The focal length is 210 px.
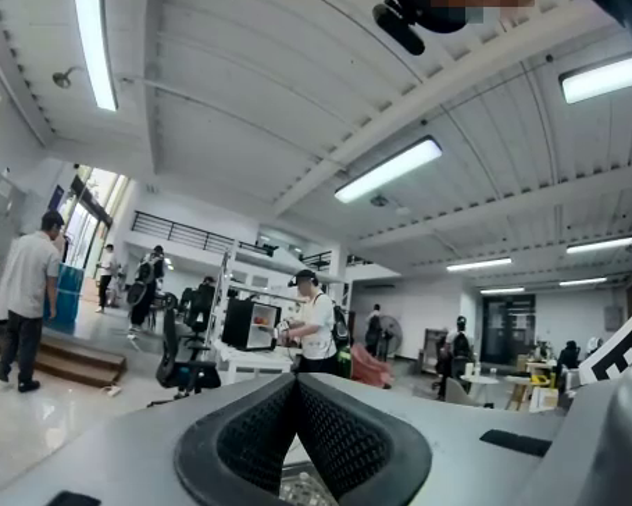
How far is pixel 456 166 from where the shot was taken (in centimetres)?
201.4

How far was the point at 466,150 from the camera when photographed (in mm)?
1788

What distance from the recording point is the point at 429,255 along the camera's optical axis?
14.233 ft

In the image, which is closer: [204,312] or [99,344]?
[99,344]

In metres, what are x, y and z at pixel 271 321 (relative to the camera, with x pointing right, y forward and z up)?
(-0.447, 2.035, -0.704)

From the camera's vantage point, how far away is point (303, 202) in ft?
10.48

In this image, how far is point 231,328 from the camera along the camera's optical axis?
1.79 metres

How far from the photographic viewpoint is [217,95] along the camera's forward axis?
151.2cm

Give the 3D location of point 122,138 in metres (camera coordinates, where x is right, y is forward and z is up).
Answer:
(-2.356, 1.850, 1.529)

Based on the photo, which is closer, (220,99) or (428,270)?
(220,99)

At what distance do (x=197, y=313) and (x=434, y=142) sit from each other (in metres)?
3.71

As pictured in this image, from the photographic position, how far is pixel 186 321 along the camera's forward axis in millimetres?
3002

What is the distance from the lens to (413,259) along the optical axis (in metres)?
4.72

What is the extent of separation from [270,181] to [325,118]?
126.7 cm

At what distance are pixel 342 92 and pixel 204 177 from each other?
220.1 cm

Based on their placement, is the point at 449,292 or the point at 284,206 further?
the point at 449,292

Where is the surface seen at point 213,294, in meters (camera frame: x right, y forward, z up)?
(-1.648, 3.082, -0.649)

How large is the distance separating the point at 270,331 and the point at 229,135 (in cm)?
211.5

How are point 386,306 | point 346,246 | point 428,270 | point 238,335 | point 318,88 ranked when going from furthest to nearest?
point 386,306, point 428,270, point 346,246, point 238,335, point 318,88

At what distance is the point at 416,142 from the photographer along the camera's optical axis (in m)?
1.51

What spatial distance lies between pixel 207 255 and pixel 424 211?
458.0 centimetres

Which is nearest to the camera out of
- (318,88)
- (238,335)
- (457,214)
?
(318,88)

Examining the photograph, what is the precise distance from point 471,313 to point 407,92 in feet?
18.28
